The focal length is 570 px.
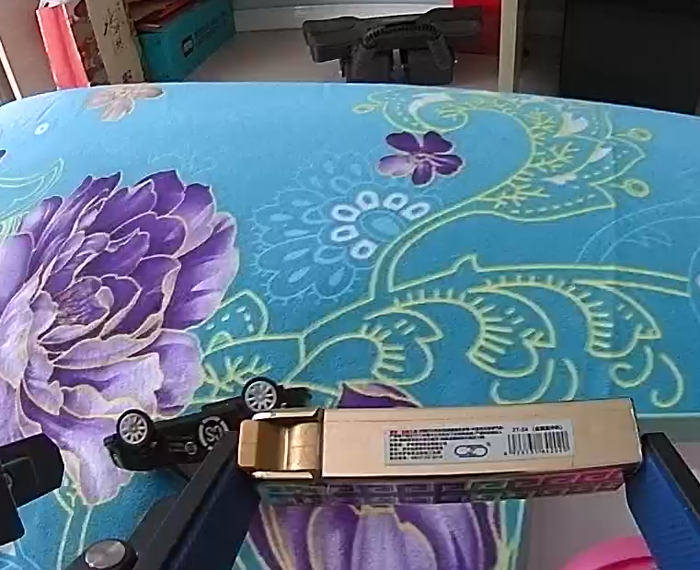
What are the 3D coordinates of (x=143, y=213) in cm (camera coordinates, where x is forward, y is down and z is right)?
(29.8, -3.9, -11.6)

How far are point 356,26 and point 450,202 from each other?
3.520 feet

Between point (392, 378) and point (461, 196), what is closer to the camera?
point (392, 378)

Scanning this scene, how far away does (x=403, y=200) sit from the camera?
0.266 m

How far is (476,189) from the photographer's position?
263 millimetres

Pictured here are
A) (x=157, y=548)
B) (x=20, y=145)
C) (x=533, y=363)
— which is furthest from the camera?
(x=20, y=145)

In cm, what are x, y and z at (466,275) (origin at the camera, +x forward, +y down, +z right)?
(23.1, -0.4, 4.8)

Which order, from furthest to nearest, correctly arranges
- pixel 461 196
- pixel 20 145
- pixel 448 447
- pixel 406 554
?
pixel 20 145 → pixel 461 196 → pixel 406 554 → pixel 448 447

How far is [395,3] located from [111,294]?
1.418 metres

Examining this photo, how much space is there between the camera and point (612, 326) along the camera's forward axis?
0.203m

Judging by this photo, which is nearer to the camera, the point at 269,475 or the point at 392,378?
the point at 269,475

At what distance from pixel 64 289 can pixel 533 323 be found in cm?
22.7

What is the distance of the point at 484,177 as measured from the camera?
0.269 m

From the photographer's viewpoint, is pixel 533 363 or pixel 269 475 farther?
pixel 533 363

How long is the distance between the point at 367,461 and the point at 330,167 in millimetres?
213

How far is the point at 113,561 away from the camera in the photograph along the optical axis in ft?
0.240

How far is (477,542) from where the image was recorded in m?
0.160

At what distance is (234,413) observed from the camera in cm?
17.1

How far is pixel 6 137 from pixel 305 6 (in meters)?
1.320

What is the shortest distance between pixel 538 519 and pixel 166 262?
20.1 cm

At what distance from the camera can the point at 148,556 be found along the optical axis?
76mm

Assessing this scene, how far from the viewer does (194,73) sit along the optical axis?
57.84 inches

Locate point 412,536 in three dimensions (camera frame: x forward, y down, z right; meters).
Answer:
(0.166, 0.080, 0.018)
